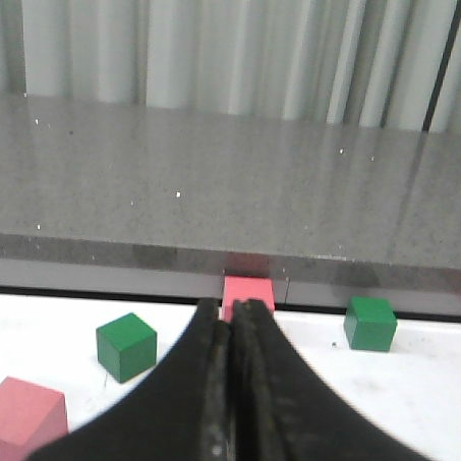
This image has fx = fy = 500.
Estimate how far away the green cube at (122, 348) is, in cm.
57.9
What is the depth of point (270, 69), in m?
1.183
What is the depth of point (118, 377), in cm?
53.8
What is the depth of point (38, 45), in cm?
112.2
